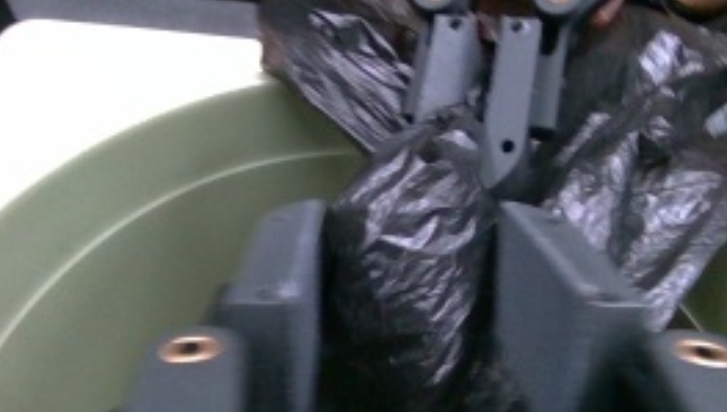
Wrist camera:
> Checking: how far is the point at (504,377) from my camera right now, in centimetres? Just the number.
10.7
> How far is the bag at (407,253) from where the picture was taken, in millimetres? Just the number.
107
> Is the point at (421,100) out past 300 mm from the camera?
No.
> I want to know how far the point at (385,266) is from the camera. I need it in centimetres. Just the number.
10.7
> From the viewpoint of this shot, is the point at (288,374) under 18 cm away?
Yes.
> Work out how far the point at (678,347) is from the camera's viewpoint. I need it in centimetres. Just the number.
6.9
